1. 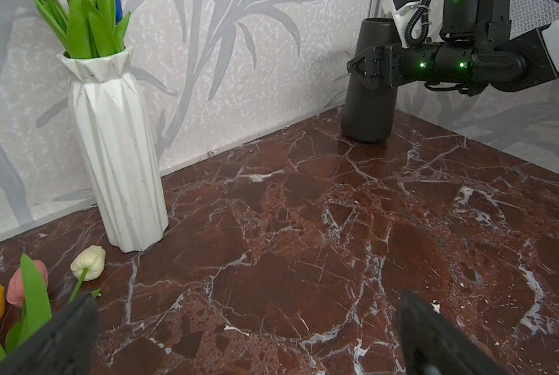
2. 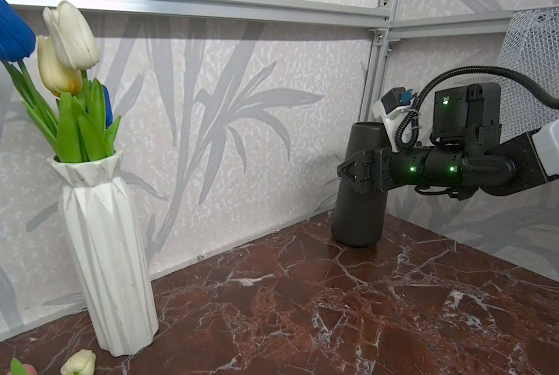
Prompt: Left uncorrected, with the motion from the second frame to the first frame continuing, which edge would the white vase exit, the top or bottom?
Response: top

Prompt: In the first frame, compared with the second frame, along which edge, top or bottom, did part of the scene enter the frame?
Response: bottom

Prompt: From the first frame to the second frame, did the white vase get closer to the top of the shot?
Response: no

